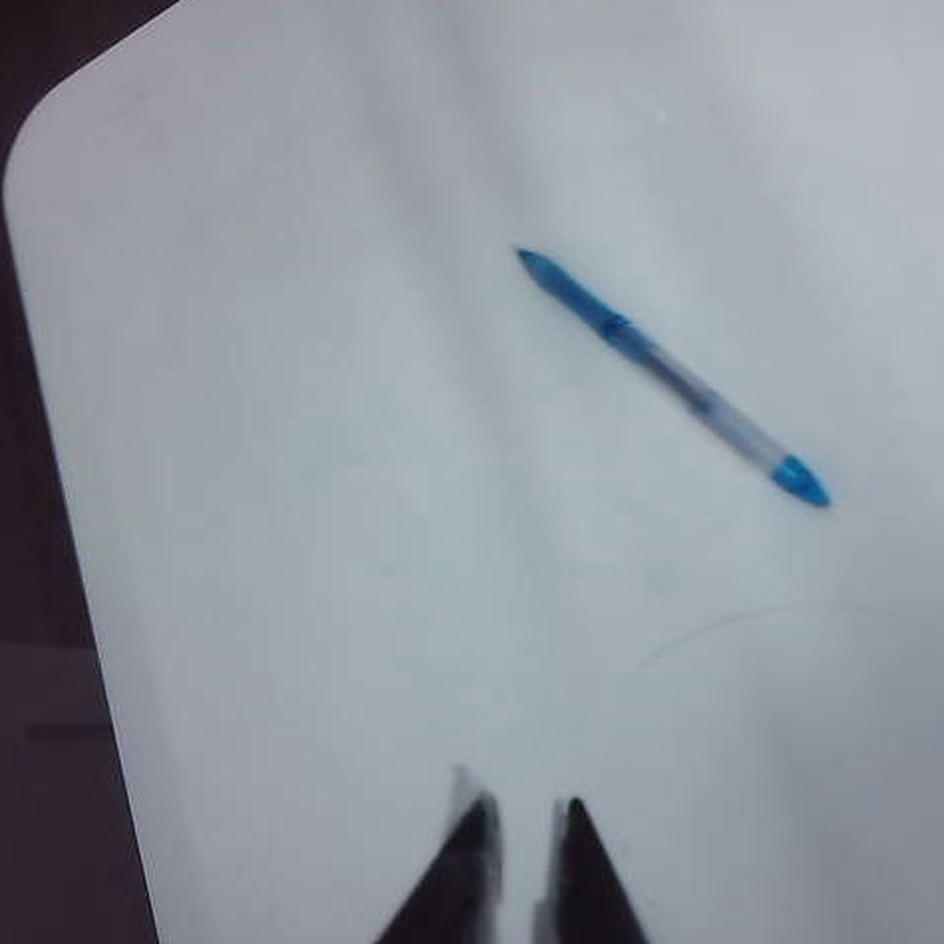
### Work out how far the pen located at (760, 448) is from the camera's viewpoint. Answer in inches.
11.2 inches.

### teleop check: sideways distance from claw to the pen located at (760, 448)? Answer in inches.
Right 2.2 inches.

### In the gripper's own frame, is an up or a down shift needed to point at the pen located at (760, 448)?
Down.

